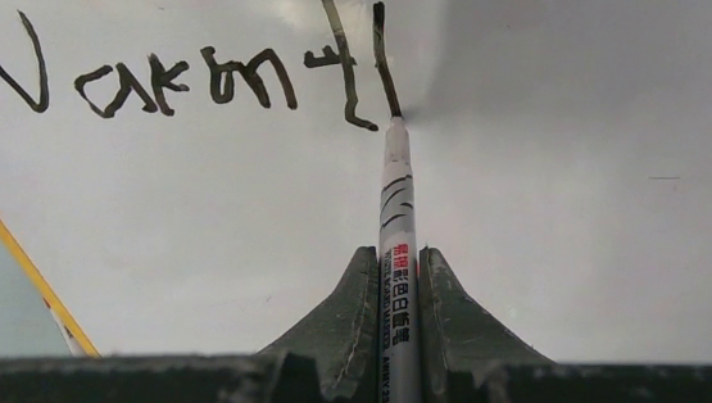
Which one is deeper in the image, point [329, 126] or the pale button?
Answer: I don't see a pale button.
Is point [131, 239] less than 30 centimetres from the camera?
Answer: Yes.
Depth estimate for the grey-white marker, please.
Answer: Around 14.7 centimetres.
